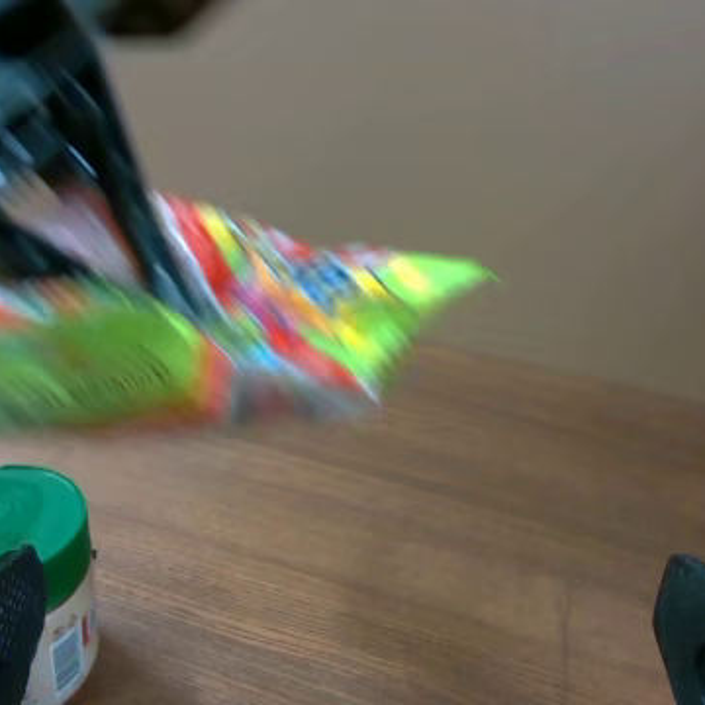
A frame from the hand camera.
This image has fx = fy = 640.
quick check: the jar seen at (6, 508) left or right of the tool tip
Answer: left
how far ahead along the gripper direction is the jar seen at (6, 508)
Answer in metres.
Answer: 0.118 metres
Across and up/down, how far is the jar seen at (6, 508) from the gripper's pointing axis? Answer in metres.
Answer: left: 0.130 metres, then down: 0.081 metres
